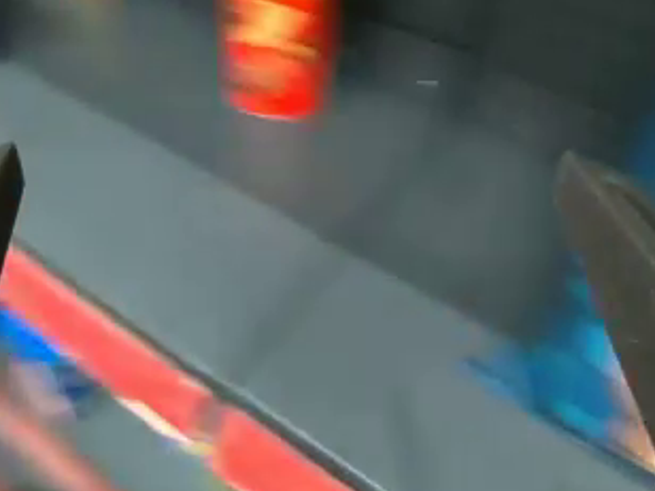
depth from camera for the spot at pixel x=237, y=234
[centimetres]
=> The camera is 42.0 centimetres from the spot at pixel x=237, y=234.
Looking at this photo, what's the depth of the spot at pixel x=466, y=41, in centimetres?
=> That's 44.6 centimetres.
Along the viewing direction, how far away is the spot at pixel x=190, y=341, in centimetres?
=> The depth is 37.2 centimetres.
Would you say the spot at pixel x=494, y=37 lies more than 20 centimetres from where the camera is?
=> yes
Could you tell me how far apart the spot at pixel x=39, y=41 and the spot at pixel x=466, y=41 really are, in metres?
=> Estimated: 0.331 metres.
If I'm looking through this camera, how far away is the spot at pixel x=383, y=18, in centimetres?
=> 47.0 centimetres.
